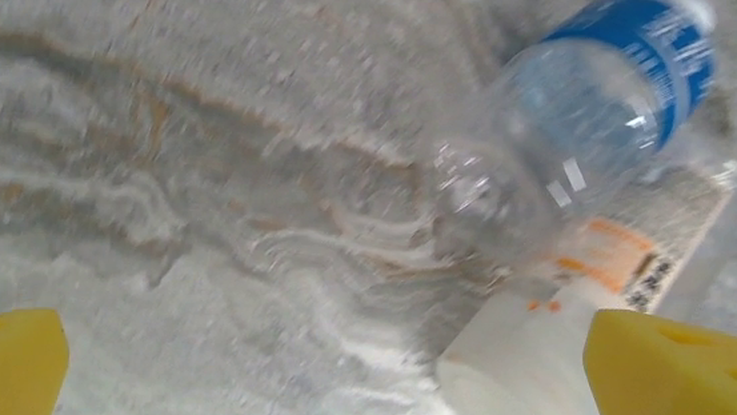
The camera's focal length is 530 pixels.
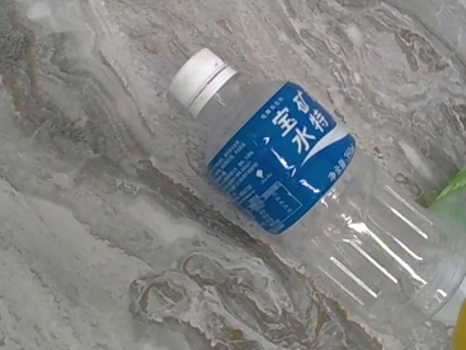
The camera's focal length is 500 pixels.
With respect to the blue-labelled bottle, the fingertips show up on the left side of the frame.
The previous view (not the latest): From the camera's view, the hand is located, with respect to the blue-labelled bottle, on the left.
